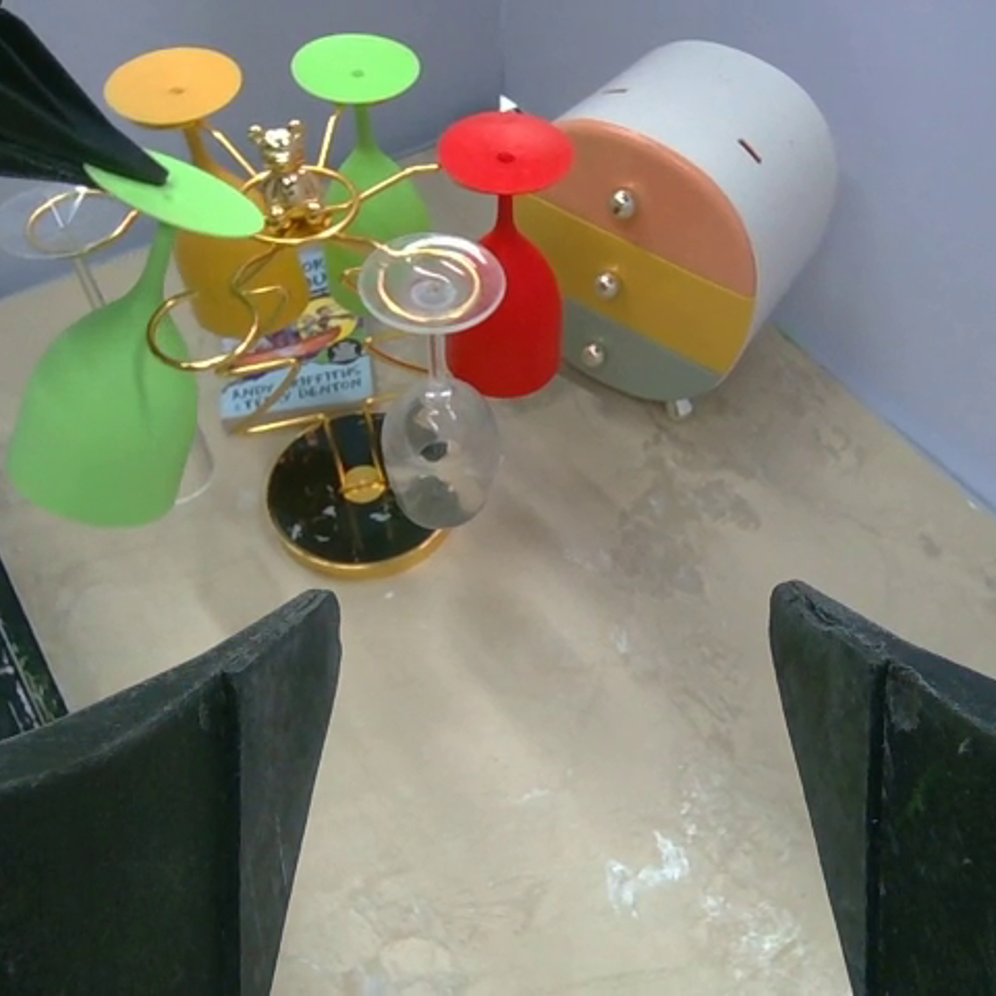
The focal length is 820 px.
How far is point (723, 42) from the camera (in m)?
0.736
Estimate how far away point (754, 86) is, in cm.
61.6
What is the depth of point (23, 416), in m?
0.390
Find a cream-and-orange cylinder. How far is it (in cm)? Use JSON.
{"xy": [681, 227], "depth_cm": 58.2}
